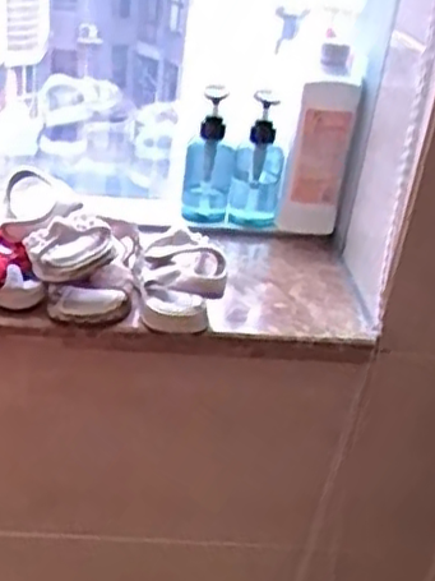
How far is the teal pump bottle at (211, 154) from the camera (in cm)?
93.0
